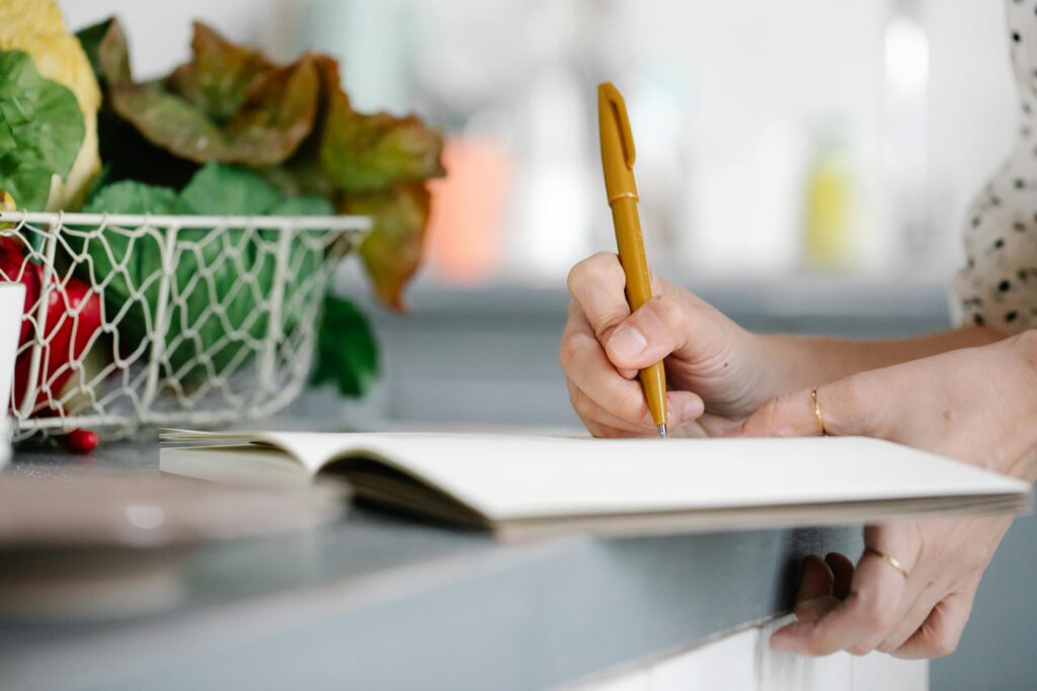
### So is the yellow pen further from the camera than 1300 mm, would you say? Yes or no?
No.

### Tell me how far it is between the pen clip at pixel [620, 121] and the yellow pen at pixel [629, 225].
43 mm.

### Which would the camera see as farther away: the spot at pixel [1002, 203] or the pen clip?
The spot at pixel [1002, 203].

### From where this photo was taken, how far away is the pen barrel at pixel [639, 292]?
708 mm.

